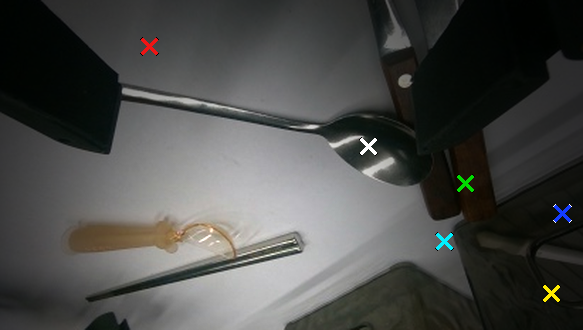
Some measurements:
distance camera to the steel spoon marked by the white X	0.141m
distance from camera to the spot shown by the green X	0.150m
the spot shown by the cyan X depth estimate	0.195m
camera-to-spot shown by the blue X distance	0.139m
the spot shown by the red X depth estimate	0.138m
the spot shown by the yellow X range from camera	0.126m
